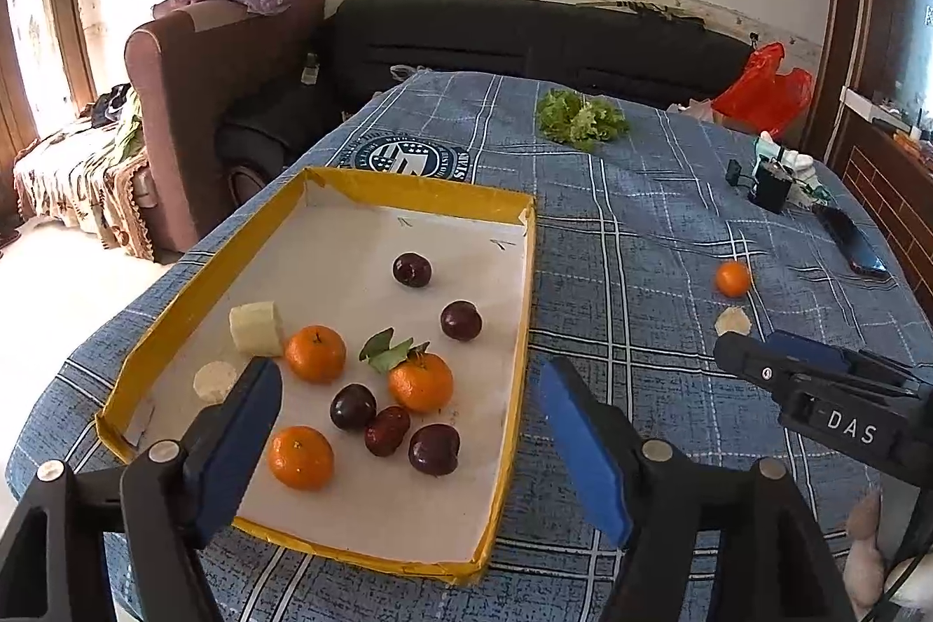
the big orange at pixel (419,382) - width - 3.5cm.
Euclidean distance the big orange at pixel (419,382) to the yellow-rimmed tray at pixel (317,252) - 17.2cm.
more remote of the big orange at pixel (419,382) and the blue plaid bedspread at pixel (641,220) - The blue plaid bedspread.
